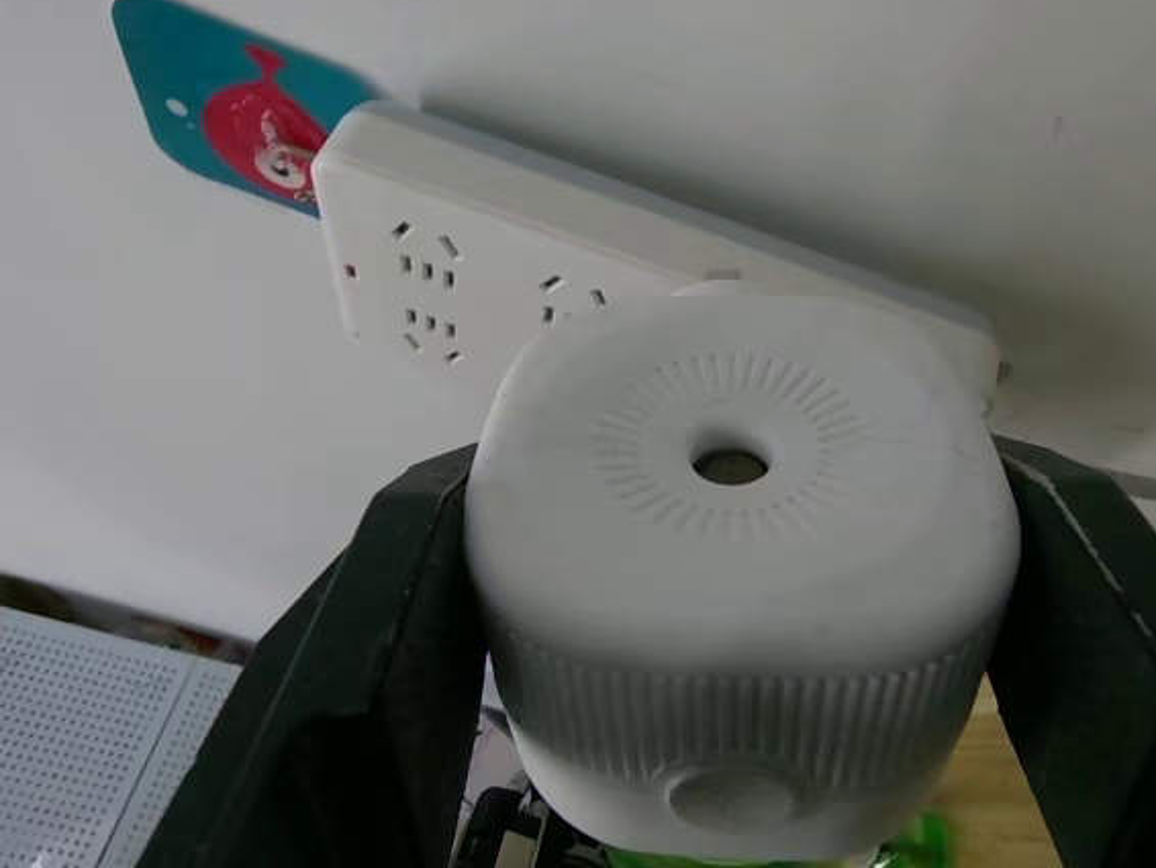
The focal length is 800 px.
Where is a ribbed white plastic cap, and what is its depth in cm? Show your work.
Location: (742, 519)
Edge pixels: (474, 575), (1014, 575)
Size in pixels = 1014 − 474 = 540 px
Real size ≈ 5.0 cm
Distance from the camera = focal length × real size ÷ size in pixels = 800 × 5.0 ÷ 540 = 7.4 cm
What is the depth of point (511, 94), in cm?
20.3
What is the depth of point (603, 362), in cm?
9.3
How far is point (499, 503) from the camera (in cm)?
7.7
